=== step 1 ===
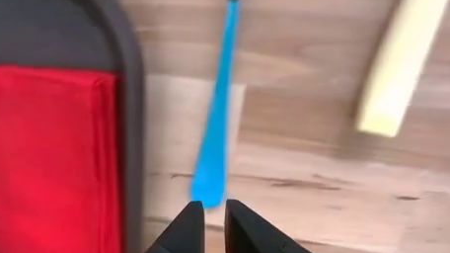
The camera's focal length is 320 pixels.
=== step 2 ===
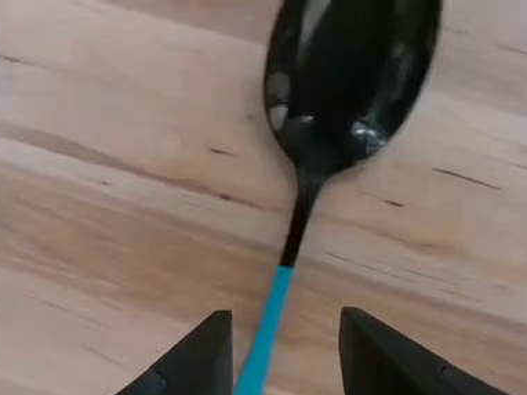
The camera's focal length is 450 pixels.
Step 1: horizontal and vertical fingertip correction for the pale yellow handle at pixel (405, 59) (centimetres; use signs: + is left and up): [-9, 5]
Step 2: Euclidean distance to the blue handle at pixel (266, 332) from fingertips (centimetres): 4
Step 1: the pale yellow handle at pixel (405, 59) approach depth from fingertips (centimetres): 5
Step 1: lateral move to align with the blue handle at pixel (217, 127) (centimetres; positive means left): -1
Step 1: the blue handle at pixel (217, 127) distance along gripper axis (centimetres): 7
